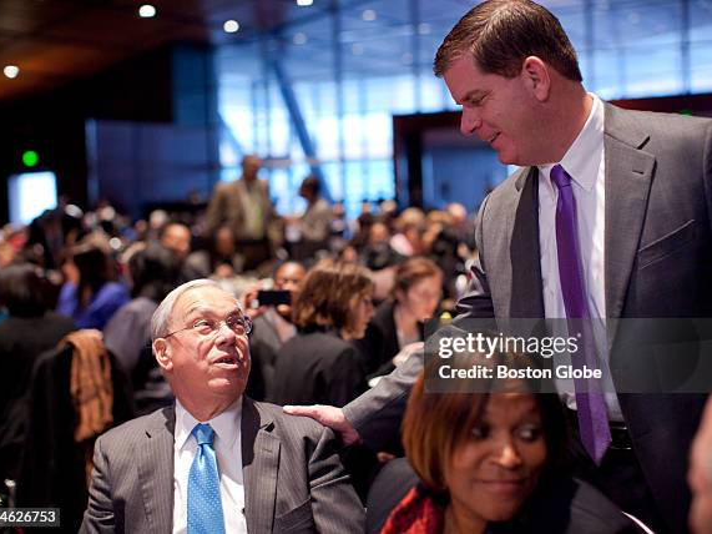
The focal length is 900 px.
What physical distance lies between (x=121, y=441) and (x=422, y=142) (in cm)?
691

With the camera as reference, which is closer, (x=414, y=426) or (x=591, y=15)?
(x=414, y=426)

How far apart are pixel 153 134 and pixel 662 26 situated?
368 inches

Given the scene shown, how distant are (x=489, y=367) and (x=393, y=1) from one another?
5304 millimetres

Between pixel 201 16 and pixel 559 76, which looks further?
pixel 201 16

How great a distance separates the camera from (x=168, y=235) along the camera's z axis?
23.6ft

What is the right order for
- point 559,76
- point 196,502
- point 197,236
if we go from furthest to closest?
point 197,236 → point 196,502 → point 559,76

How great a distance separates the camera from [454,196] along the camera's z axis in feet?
42.0

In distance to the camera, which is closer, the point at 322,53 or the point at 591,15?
the point at 591,15

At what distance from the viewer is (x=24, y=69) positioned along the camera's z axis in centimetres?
400

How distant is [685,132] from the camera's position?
5.30 ft

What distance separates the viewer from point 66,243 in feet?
24.6

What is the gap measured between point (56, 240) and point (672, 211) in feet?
19.6

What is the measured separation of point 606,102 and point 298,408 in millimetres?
935

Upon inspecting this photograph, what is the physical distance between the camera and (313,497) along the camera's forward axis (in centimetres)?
206

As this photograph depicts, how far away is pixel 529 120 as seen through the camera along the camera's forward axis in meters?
1.68

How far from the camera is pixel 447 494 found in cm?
141

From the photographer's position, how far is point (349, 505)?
2035 millimetres

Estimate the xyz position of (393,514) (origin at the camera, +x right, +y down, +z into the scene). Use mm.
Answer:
(63, 418, 1520)

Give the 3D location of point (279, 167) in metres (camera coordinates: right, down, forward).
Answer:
(-1.43, -1.86, 16.89)

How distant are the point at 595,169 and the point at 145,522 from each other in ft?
4.14

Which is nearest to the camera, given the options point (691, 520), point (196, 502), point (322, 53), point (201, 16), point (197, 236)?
point (691, 520)

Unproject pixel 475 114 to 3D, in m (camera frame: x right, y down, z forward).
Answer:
(0.23, -0.29, 1.70)
